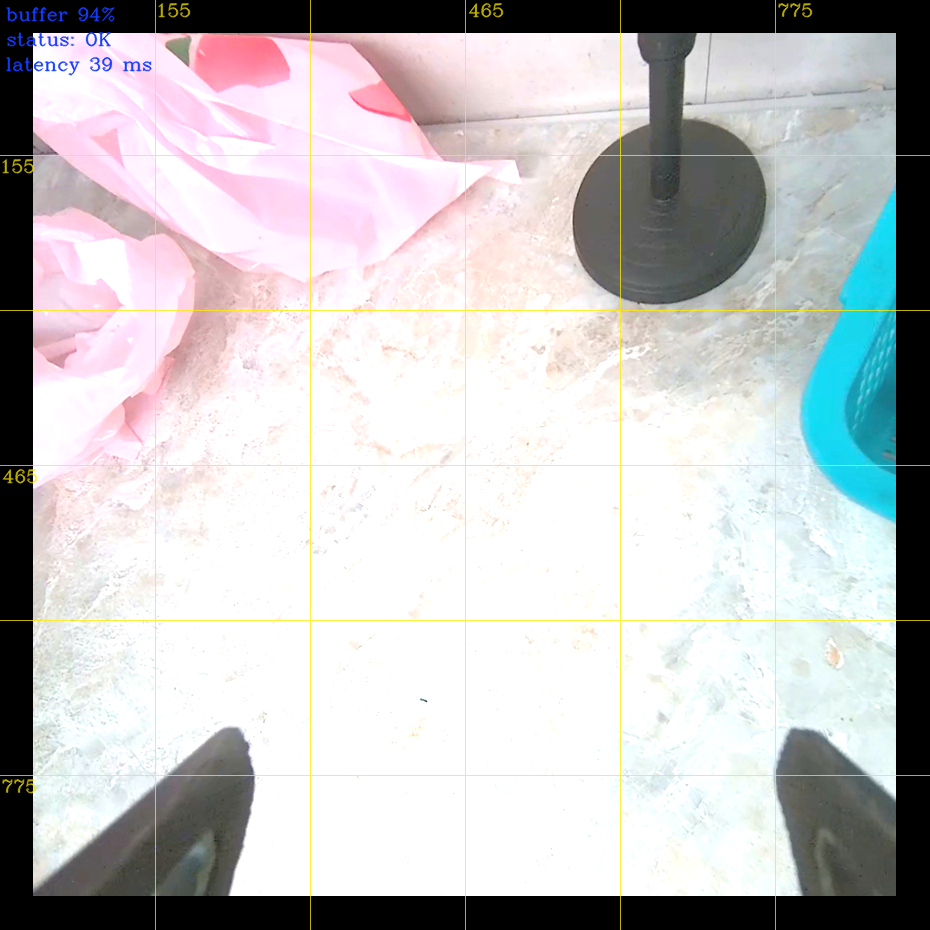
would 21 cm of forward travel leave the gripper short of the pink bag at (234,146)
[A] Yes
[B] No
[A]
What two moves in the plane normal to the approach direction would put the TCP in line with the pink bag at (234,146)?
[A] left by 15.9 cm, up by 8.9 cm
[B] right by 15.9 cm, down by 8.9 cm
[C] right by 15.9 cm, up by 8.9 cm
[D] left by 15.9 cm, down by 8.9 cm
[A]
